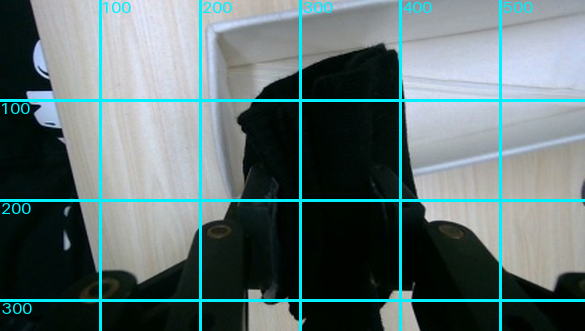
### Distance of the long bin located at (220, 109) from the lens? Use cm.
16.7 cm

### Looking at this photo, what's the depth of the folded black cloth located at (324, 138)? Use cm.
8.5 cm

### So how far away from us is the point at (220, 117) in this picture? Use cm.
16.5 cm

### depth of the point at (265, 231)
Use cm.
7.6 cm

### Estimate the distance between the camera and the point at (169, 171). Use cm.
26.0 cm

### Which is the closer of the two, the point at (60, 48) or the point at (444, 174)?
the point at (60, 48)

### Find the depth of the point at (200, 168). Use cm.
26.4 cm

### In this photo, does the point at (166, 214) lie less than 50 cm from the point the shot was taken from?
yep

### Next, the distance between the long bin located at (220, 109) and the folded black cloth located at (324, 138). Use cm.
9.8 cm

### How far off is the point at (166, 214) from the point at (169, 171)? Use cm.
3.8 cm

